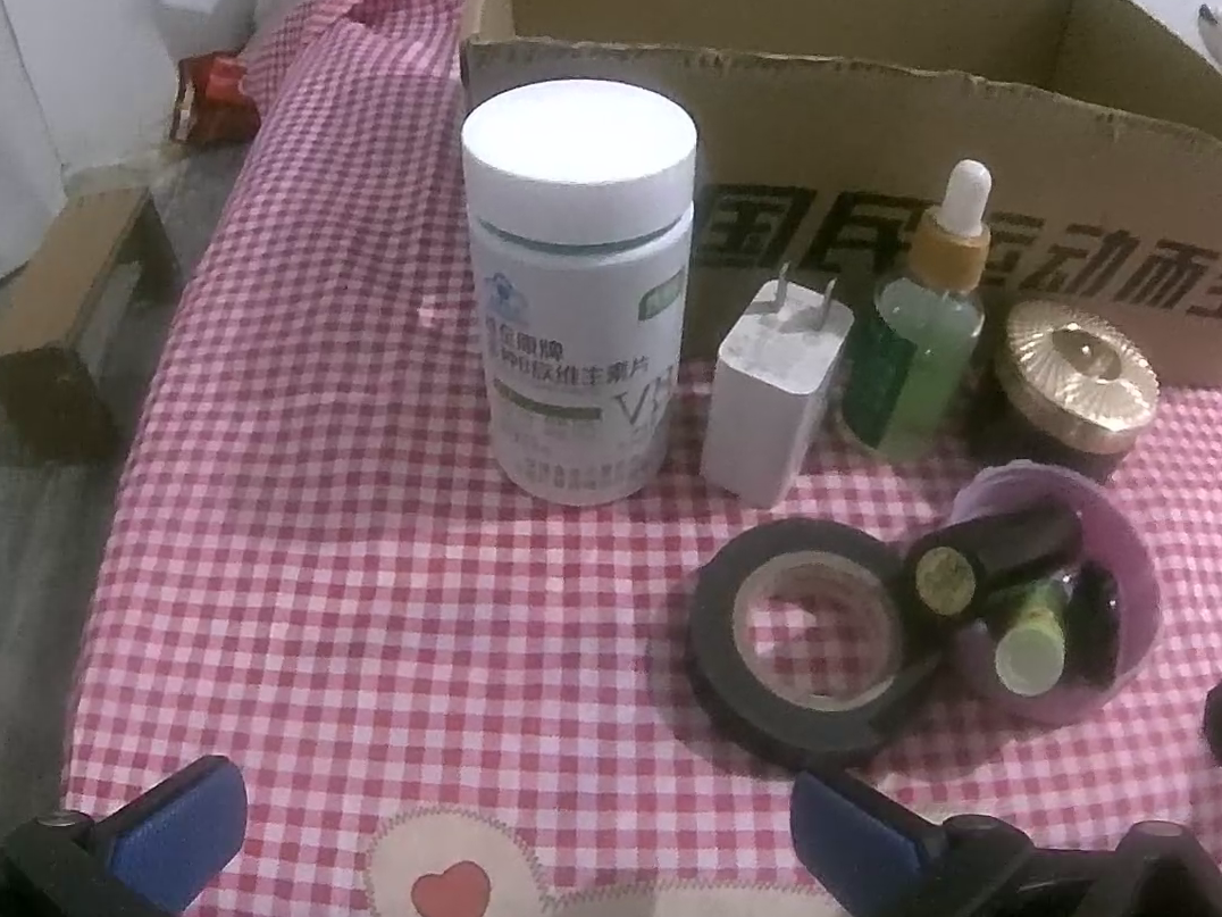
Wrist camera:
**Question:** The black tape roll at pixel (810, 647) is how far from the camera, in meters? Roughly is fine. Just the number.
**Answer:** 0.21

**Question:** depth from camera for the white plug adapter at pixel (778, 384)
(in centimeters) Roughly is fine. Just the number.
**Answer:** 20

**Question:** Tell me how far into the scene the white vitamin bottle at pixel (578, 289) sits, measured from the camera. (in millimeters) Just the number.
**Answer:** 173

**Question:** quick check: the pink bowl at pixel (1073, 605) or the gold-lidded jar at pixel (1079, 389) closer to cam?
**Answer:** pink bowl

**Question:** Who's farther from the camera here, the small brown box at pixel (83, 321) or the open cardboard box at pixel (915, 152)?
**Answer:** small brown box

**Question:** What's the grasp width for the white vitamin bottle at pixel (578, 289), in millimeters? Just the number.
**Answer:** 48

